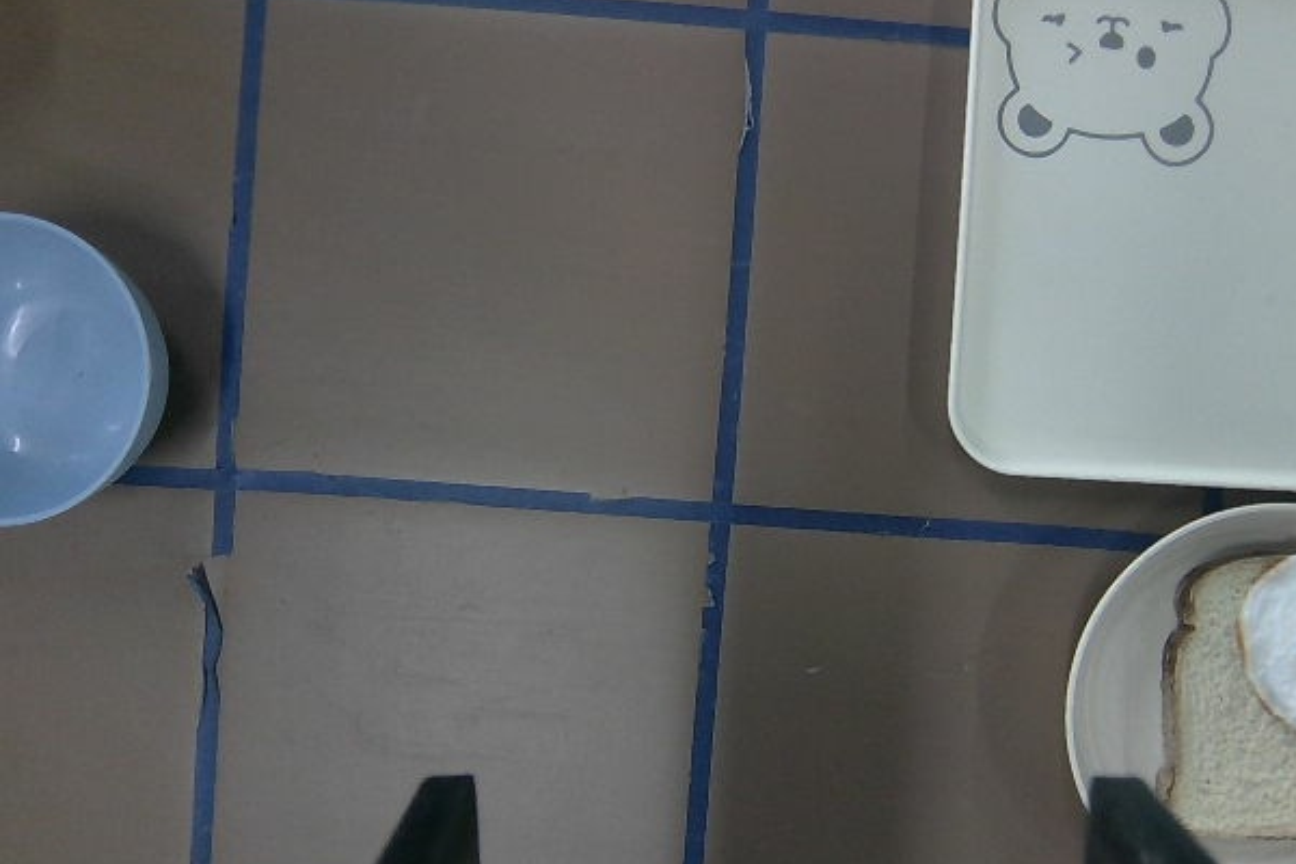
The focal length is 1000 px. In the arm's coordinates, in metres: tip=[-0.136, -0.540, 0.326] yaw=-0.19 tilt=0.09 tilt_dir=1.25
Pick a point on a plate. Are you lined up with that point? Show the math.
Plate: pixel (1115, 670)
Going straight down, the gripper lands at: (716, 547)
Error right in the picture ≈ 0.194 m
Error up in the picture ≈ -0.062 m
Picture right, in the arm's axes = (cos(yaw), sin(yaw)) = (cos(-0.19), sin(-0.19)) = (0.982, -0.189)
Picture up, in the arm's axes = (-sin(yaw), cos(yaw)) = (0.189, 0.982)
Move = error right × picture right + error up × picture up = 0.194 × (0.982, -0.189) + (-0.062) × (0.189, 0.982) = (0.179, -0.098) m
Goal = tip + move = (-0.136, -0.540) + (0.179, -0.098) = (0.043, -0.638) m
Distance to move = √(0.179² + (-0.098)²) = 0.204 m
Lined up (within 0.02 m)? 0.204 ≥ 0.02, so no
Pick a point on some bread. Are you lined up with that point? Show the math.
Bread: pixel (1240, 774)
Going straight down, the gripper lands at: (716, 547)
Error right in the picture ≈ 0.249 m
Error up in the picture ≈ -0.110 m
Picture right, in the arm's axes = (cos(yaw), sin(yaw)) = (cos(-0.19), sin(-0.19)) = (0.982, -0.189)
Picture up, in the arm's axes = (-sin(yaw), cos(yaw)) = (0.189, 0.982)
Move = error right × picture right + error up × picture up = 0.249 × (0.982, -0.189) + (-0.110) × (0.189, 0.982) = (0.224, -0.155) m
Goal = tip + move = (-0.136, -0.540) + (0.224, -0.155) = (0.088, -0.695) m
Distance to move = √(0.224² + (-0.155)²) = 0.272 m
Lined up (within 0.02 m)? 0.272 ≥ 0.02, so no
